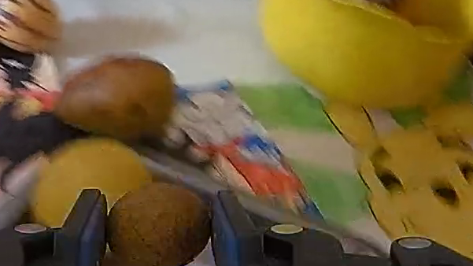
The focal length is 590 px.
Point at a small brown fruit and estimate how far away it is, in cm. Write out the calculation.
Position in the image: (158, 227)
Edges: (124, 261), (193, 192)
Apparent size = √((193 - 124)² + (261 - 192)²) = 98 px
Real size ≈ 2.5 cm
Distance from the camera = focal length · real size / apparent size = 590 · 2.5 / 98 = 15.1 cm
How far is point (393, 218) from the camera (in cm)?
33.6
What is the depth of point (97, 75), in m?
0.34
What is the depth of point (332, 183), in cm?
35.3
